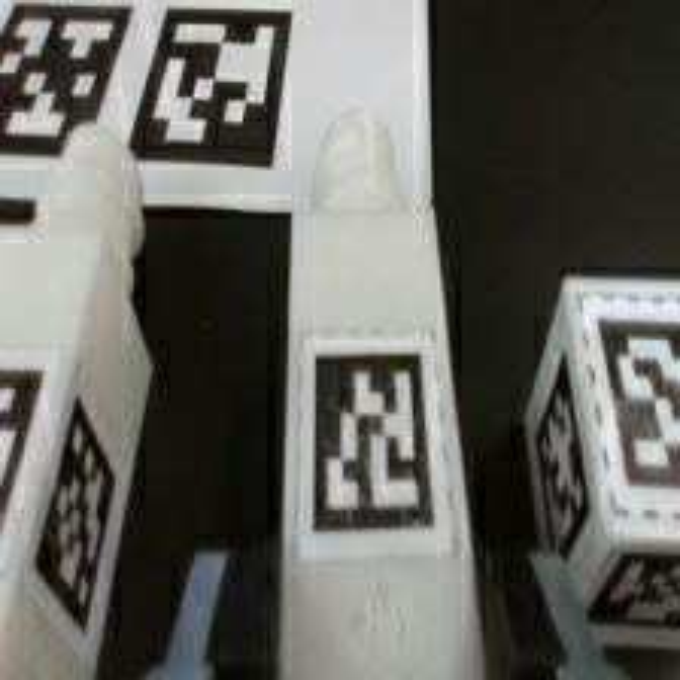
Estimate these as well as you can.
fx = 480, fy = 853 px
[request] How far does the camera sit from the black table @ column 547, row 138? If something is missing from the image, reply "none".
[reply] Approximately 6.0 inches
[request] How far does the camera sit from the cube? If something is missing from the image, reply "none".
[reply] Approximately 3.3 inches
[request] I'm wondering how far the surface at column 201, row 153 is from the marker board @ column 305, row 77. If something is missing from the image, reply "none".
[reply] Approximately 1.5 inches
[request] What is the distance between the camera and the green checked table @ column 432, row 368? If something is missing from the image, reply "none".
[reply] none
